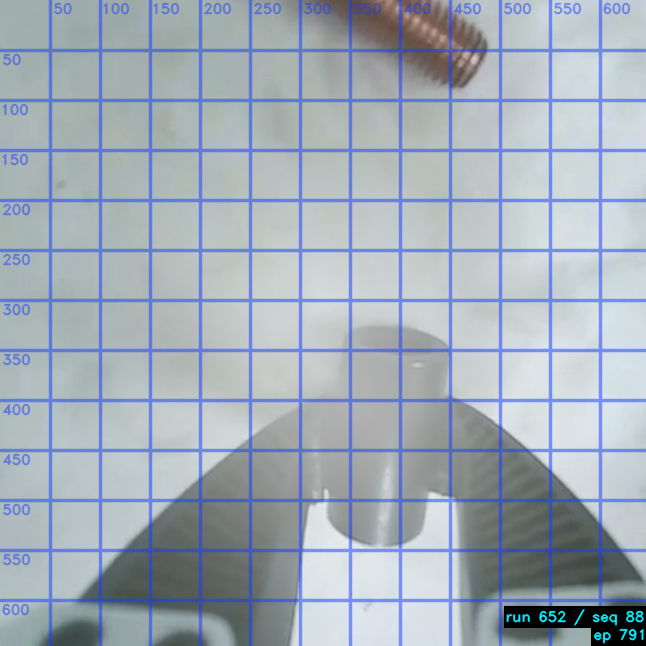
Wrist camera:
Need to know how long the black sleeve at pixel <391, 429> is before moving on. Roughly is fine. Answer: roughly 4 cm
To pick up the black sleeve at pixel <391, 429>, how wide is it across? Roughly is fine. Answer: roughly 2 cm
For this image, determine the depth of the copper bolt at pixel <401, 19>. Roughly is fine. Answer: roughly 10 cm
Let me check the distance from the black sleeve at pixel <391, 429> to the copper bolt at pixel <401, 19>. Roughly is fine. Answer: roughly 6 cm
